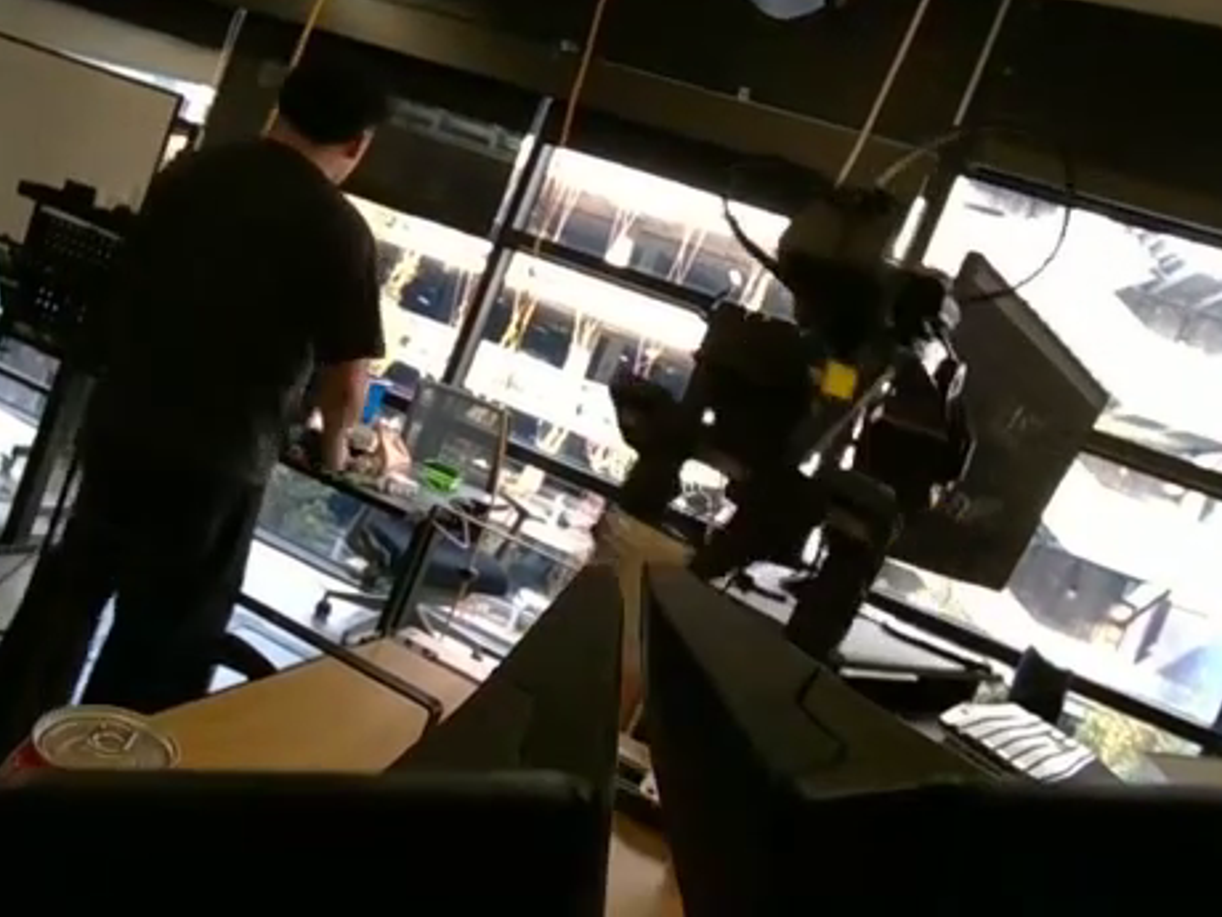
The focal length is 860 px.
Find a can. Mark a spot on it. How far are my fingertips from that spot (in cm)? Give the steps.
Where the fingertips would meet: pixel (621, 598), depth ≈ 11.0 cm
Can: pixel (88, 740), depth ≈ 33.2 cm
Forward = object depth - fingertip depth = 33.2 - 11.0 = 22.2 cm
Right of the fingertips ≈ -18.6 cm
Down from the fingertips ≈ 9.5 cm
Distance = sqrt(forward^2 + right^2 + down^2) = sqrt(22.2^2 + (-18.6)^2 + 9.5^2) = 30.5 cm
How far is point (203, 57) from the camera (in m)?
3.95
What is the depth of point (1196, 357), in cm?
312.8
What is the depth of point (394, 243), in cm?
382.1
